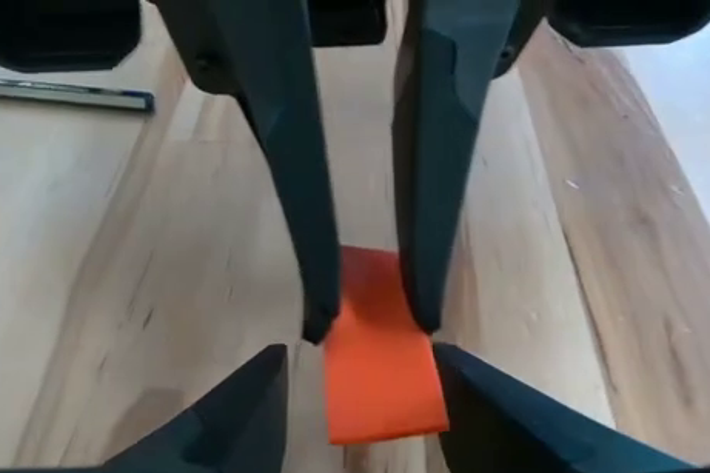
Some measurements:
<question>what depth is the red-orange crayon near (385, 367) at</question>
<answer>Close to 90 mm.</answer>
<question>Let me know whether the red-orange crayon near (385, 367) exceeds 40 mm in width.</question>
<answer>no</answer>
